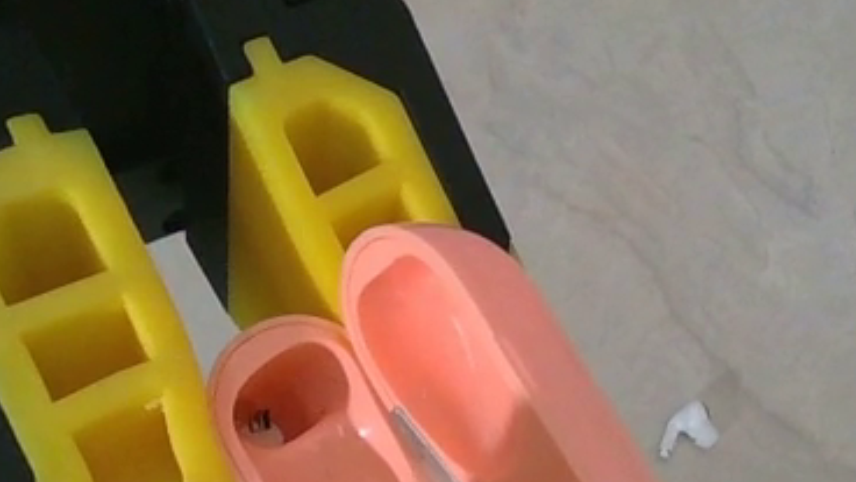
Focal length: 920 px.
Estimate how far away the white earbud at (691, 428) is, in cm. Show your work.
Actual span ≈ 2.8 cm
Endpoints: (659, 445), (711, 419)
Apparent span = √((711 - 659)² + (445 - 419)²) = 58 px
Distance = focal length · actual span / apparent span = 920 · 2.8 / 58 = 44.4 cm
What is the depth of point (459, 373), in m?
0.099
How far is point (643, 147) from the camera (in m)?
0.546
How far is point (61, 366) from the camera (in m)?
0.097
